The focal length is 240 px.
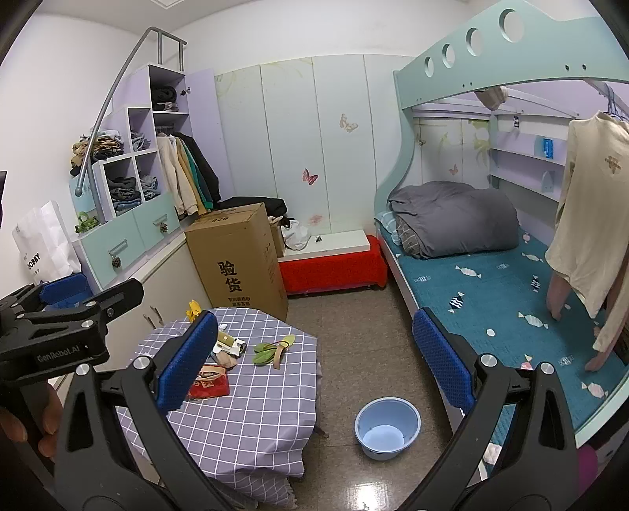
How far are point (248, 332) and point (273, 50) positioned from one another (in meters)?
1.935

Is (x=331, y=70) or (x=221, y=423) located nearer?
(x=221, y=423)

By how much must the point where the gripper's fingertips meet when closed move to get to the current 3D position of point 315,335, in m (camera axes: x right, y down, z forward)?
(-0.011, 0.571, 1.383)

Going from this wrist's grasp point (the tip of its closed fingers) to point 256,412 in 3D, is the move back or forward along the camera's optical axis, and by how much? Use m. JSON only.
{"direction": "forward", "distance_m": 0.276}

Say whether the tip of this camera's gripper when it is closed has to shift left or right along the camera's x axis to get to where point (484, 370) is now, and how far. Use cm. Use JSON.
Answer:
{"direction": "right", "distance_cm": 5.6}

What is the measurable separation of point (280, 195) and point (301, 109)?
70.5 centimetres

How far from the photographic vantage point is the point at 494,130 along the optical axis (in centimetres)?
153.3

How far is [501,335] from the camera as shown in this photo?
71.9cm

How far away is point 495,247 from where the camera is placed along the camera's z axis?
1251mm

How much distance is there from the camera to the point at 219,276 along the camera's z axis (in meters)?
1.391

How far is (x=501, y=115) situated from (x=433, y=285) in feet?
5.425

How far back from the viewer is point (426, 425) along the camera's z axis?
2.631 feet

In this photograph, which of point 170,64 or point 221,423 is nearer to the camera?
point 221,423

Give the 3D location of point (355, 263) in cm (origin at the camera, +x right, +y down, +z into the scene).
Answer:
(27.6, 15.0, 173.8)

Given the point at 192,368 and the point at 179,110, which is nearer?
the point at 192,368

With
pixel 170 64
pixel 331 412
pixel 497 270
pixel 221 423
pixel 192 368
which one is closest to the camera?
pixel 192 368

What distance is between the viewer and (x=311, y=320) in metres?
1.665

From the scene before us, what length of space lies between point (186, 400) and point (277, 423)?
9.33 inches

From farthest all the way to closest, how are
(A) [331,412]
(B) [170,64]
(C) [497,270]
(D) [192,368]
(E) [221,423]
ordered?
(B) [170,64] → (C) [497,270] → (A) [331,412] → (E) [221,423] → (D) [192,368]

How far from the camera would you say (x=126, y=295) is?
11.4 centimetres

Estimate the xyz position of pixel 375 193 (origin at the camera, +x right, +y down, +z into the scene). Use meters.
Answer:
(0.466, -0.400, 1.893)

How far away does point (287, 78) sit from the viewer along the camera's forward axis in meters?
1.531

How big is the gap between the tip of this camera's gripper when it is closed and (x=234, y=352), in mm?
528

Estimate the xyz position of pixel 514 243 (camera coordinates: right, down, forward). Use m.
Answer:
(1.325, 0.008, 1.231)

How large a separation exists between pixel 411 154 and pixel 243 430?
76.76 inches

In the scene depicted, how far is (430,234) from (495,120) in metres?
1.388

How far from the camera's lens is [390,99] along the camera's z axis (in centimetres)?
157.5
